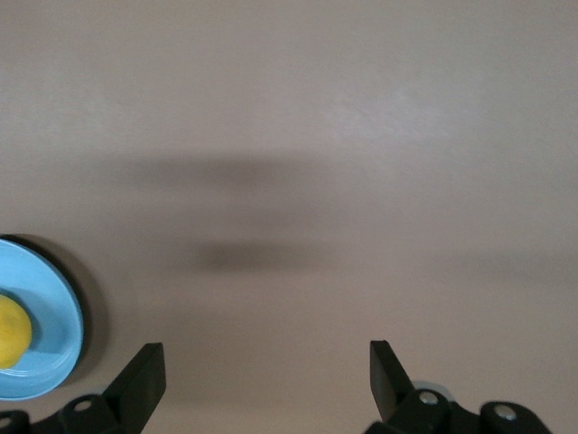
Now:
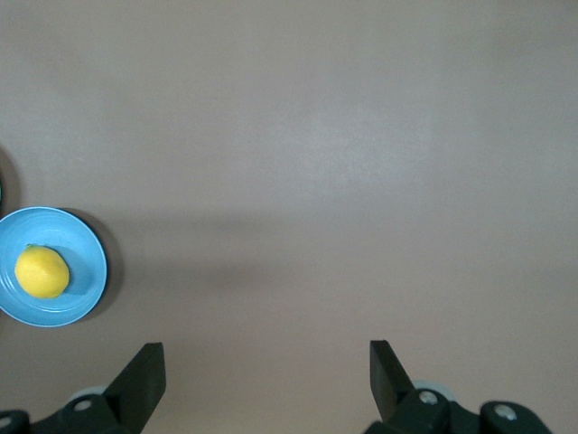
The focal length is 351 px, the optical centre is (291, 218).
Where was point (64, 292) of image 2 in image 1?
[30, 349]
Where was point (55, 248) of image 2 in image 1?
[11, 291]
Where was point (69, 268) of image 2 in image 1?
[31, 319]
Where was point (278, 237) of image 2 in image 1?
[330, 278]
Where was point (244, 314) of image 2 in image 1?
[279, 382]
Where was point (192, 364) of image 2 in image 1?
out of view
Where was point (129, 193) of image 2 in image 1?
[106, 213]
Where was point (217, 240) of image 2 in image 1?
[237, 282]
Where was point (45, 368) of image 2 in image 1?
out of view
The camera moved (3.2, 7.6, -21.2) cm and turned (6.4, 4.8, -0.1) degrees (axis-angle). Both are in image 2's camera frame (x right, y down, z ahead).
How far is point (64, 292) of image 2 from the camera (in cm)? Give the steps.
In image 1: (30, 349)
Lens distortion: small
Corrected for the turn = (30, 349) rotated by (-6.4, -4.8, 0.1) degrees = (-35, 407)
Disparity in y = 407 − 292 = 115 px
Pixels from centre = 407 − 218 = 189 px
Depth = (focal length × move down − pixels from centre × move ahead) / disparity = (351 × 7.6 − 189 × (-21.2)) / 115 = (2667.6 − (-4006.8)) / 115 = 6674.4 / 115 = 58.0 cm
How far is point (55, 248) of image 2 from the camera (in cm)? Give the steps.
In image 1: (11, 291)
Lens distortion: small
Corrected for the turn = (11, 291) rotated by (-6.4, -4.8, 0.1) degrees = (-51, 340)
Disparity in x = -51 − 55 = -106 px
Pixels from centre = -51 − 291 = -342 px
Depth = (focal length × move right − pixels from centre × move ahead) / disparity = (351 × 3.2 − (-342) × (-21.2)) / (-106) = (1123.2 − 7250.4) / (-106) = -6127.2 / (-106) = 57.8 cm
